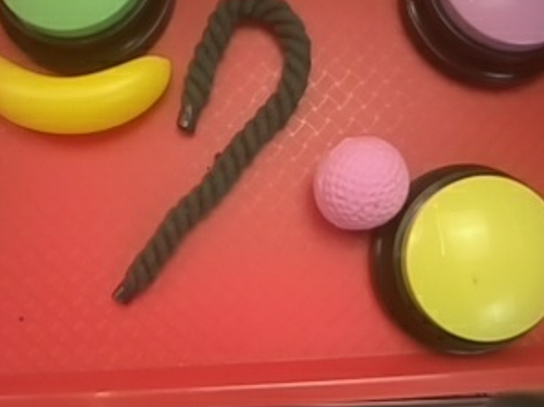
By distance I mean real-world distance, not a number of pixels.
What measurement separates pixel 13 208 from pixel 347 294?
163 millimetres

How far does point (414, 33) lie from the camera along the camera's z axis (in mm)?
293

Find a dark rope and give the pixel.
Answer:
(255, 134)

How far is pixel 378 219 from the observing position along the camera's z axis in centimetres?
26.0

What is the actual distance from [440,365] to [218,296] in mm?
108

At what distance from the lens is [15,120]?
26.8 centimetres

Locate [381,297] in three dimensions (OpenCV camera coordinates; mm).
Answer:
(51, 43, 281)

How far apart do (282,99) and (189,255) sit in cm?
8.4

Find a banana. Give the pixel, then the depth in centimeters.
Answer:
(72, 96), 26.6 centimeters

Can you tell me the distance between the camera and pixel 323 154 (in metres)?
0.29

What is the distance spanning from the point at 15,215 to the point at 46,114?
0.171ft

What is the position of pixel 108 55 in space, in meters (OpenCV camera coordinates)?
(-0.073, -0.067, 0.277)

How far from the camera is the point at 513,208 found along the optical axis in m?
0.26

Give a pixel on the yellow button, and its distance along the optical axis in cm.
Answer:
(484, 255), 25.6 cm

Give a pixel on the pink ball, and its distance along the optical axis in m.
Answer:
[359, 180], 0.259 m

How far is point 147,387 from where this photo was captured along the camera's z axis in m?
0.27

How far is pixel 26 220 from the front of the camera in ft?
0.92

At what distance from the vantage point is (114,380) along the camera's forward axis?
27.2 centimetres
